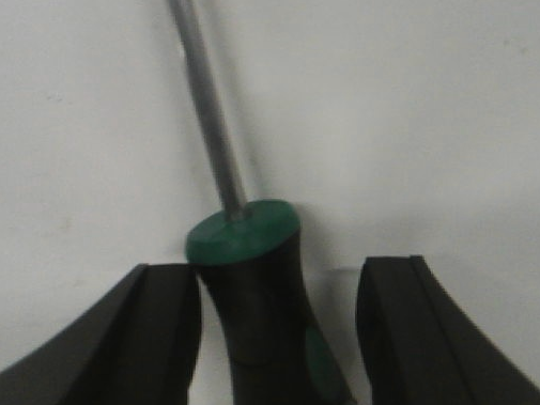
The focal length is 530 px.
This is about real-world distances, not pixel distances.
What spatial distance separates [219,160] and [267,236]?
0.020 metres

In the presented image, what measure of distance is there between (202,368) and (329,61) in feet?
0.279

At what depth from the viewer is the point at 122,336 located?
0.296ft

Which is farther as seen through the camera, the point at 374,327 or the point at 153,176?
the point at 153,176

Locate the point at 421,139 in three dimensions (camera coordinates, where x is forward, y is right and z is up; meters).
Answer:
(0.130, 0.038, 0.016)

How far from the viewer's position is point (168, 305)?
0.099 m

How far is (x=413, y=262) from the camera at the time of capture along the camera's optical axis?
0.108 metres

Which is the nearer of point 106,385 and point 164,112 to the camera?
point 106,385

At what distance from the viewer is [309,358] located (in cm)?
10.9

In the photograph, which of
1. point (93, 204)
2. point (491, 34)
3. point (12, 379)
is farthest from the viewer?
point (93, 204)

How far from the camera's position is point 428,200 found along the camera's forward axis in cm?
13.4

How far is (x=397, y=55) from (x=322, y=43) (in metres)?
0.018

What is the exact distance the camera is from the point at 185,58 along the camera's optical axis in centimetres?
11.1

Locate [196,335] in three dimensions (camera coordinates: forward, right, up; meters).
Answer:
(0.109, -0.015, -0.027)

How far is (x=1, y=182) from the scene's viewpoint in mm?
143

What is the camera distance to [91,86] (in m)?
0.132

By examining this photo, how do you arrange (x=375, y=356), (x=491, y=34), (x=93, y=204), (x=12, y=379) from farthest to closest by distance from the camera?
(x=93, y=204)
(x=491, y=34)
(x=375, y=356)
(x=12, y=379)

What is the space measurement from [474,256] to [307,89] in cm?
6.1

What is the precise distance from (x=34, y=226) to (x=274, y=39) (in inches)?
3.23

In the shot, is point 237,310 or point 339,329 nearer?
point 237,310

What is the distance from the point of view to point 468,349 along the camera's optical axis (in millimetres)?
82

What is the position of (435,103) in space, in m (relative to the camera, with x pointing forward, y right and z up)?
(0.127, 0.040, 0.024)

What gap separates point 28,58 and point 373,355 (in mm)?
107
